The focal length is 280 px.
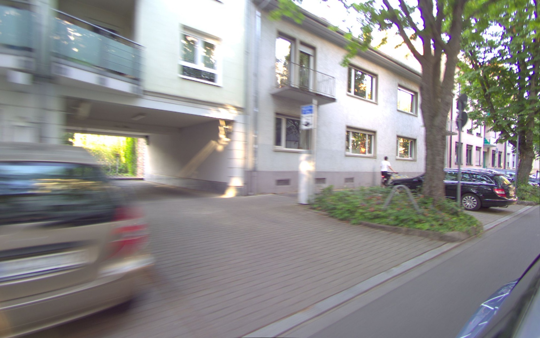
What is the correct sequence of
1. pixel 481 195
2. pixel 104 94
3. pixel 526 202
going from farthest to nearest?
pixel 526 202
pixel 481 195
pixel 104 94

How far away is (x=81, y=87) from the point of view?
7.12 m

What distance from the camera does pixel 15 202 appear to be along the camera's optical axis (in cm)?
211

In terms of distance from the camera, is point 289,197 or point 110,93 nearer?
point 110,93

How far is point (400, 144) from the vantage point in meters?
18.6

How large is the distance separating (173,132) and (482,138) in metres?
31.5

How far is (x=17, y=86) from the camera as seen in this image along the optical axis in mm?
6301

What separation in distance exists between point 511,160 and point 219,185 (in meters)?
44.9

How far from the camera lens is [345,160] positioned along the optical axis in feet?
47.2

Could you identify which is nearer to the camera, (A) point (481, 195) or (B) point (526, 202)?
(A) point (481, 195)

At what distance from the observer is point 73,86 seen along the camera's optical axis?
23.0 feet

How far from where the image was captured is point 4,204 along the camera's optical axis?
6.65ft

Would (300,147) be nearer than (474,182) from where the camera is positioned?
No

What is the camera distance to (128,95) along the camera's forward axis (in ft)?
25.8

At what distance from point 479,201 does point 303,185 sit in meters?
6.51

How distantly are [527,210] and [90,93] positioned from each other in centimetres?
1490

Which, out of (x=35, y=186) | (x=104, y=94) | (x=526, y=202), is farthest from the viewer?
(x=526, y=202)

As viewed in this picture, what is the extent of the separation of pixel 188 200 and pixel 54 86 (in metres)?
4.38

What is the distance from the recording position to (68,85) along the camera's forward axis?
6.94 meters

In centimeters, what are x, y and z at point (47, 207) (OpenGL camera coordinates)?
(-170, -31, -217)

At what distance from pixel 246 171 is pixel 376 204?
4.90m

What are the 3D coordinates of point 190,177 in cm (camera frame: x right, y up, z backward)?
(-361, -55, -1324)

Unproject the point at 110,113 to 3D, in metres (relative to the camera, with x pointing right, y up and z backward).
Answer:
(-5.81, 1.88, -10.40)
